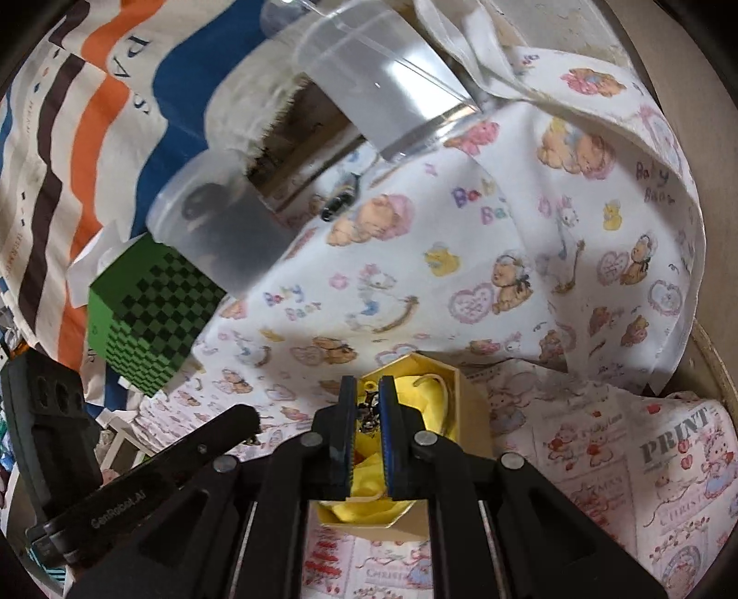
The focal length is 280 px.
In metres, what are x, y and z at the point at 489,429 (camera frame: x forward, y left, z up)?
(0.152, -0.076, -0.073)

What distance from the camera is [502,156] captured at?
0.313ft

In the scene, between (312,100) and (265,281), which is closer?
(265,281)

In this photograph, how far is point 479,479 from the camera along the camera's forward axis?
0.215 feet

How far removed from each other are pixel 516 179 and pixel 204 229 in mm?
197

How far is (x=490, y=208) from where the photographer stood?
120mm

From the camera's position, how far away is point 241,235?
18.6cm

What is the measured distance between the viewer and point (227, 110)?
5.63 inches

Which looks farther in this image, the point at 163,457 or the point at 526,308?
the point at 526,308

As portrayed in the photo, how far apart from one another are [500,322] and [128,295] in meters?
0.324

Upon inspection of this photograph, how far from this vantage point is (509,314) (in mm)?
157

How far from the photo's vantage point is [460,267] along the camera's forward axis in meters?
0.141

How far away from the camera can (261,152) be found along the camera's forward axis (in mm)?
184

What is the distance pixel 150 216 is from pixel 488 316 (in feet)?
0.815

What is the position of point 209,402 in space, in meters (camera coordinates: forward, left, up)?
(0.309, 0.203, -0.118)

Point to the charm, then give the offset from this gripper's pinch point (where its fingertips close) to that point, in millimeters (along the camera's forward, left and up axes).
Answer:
[369,410], offset (-11, 0, -7)

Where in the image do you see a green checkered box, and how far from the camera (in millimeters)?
(148, 314), 221 millimeters

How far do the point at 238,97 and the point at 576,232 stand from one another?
22.4 centimetres

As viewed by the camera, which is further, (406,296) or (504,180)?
(406,296)
